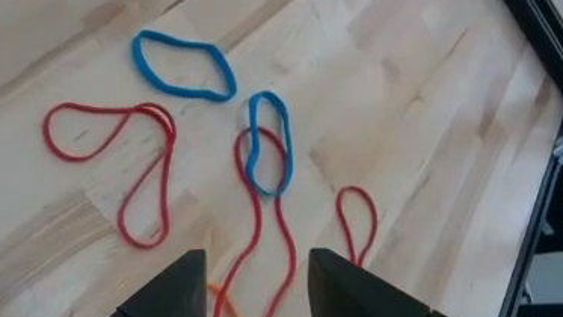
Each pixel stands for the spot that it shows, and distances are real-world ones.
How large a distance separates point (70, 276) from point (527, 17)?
62.1 centimetres

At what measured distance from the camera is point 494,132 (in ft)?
1.743

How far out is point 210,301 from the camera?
0.867 ft

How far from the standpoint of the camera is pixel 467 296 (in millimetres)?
419

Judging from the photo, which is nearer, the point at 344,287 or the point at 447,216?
the point at 344,287

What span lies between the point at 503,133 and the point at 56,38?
456 mm

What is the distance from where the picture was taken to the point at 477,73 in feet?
1.783

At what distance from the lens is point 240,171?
0.994 feet

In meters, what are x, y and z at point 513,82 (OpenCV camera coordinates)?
(0.259, -0.085, 0.593)

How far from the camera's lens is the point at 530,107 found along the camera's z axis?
1.982 ft

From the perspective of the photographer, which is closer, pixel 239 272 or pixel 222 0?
pixel 239 272

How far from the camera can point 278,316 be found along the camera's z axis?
0.291m

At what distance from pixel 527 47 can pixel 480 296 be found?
35.5cm

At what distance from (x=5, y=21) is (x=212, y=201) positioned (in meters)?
0.145

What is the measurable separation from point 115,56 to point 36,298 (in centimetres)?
13.7

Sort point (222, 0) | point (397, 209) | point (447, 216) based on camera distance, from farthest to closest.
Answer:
point (447, 216), point (397, 209), point (222, 0)

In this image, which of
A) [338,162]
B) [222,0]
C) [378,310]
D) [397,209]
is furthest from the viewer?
[397,209]

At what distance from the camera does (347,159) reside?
372 millimetres

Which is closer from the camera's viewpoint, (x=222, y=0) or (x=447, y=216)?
(x=222, y=0)

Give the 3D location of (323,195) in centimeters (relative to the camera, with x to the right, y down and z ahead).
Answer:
(2.8, 2.6, 34.4)

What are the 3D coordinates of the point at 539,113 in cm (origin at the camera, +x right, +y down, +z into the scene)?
(29.7, -5.1, 61.4)

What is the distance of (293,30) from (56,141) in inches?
8.00

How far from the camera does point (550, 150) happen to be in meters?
0.604
